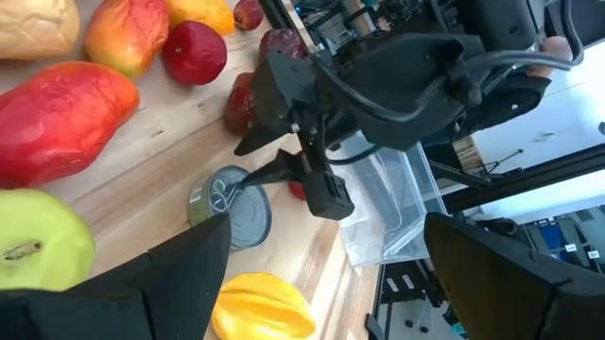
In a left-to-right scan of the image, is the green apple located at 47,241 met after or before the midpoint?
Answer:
before
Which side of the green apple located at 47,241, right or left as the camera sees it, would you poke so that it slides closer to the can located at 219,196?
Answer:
left
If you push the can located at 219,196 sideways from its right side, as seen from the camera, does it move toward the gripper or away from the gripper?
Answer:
away from the gripper
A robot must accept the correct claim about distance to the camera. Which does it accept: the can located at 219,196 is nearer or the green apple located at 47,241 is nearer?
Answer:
the green apple is nearer
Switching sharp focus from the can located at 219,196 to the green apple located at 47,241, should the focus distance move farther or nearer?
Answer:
nearer
